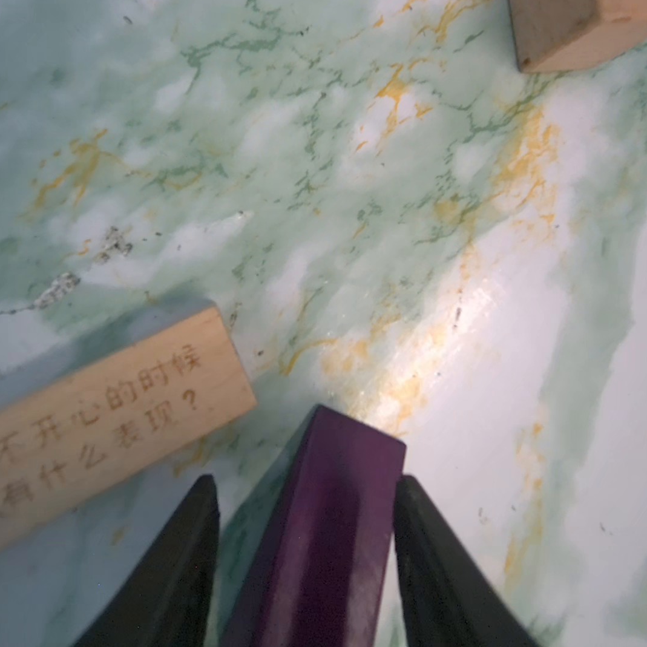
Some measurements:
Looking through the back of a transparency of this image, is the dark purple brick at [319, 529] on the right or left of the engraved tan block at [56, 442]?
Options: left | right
left
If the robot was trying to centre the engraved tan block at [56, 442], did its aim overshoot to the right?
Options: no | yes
yes
